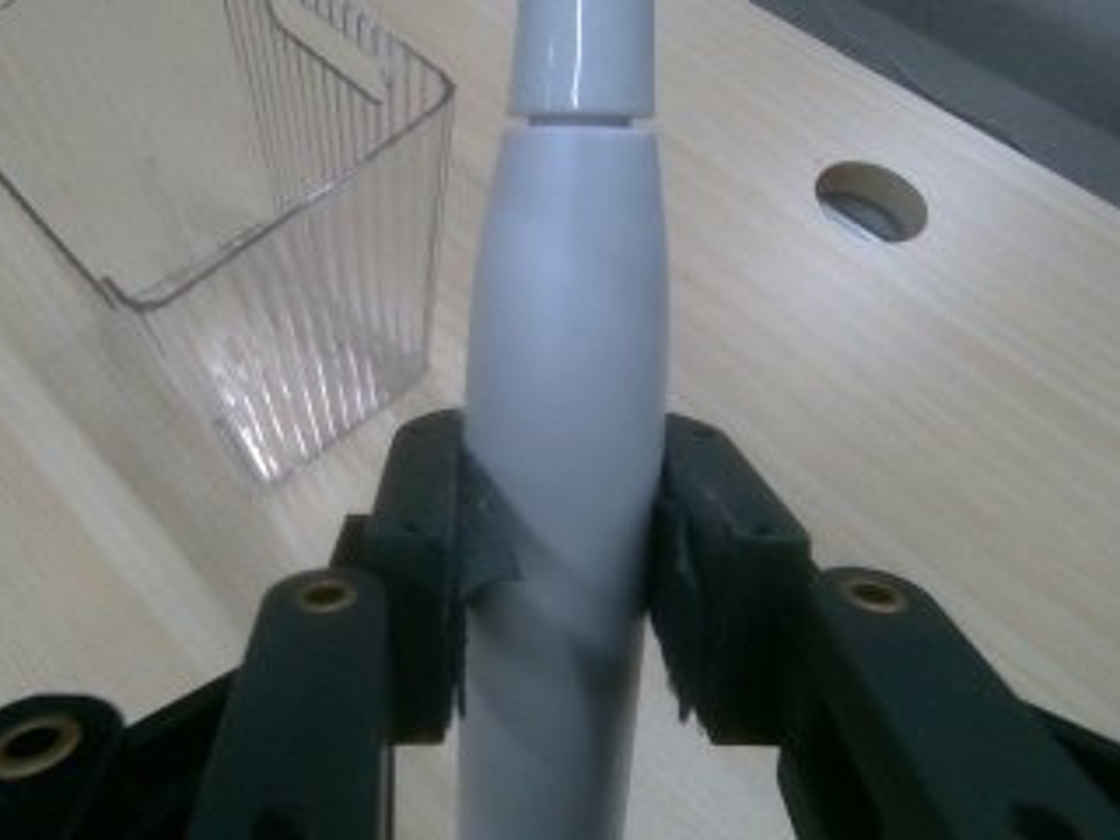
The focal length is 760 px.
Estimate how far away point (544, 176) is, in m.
0.081
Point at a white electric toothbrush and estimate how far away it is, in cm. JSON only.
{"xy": [568, 341], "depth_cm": 8.2}
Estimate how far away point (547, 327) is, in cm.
8.3
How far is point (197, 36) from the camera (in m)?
0.235
